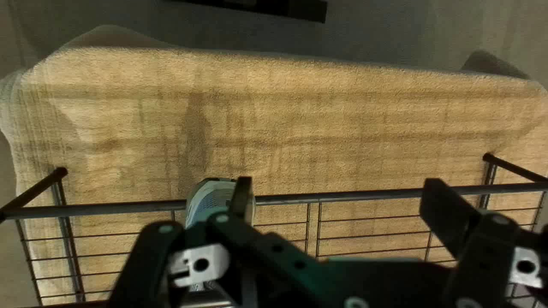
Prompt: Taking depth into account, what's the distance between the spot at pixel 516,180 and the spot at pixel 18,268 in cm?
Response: 171.9cm

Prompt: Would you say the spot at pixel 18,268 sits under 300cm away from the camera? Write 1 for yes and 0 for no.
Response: 1

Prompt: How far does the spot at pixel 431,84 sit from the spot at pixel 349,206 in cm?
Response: 27.0cm

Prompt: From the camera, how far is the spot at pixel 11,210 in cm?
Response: 38.3cm

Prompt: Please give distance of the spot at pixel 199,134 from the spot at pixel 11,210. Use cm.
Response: 26.4cm

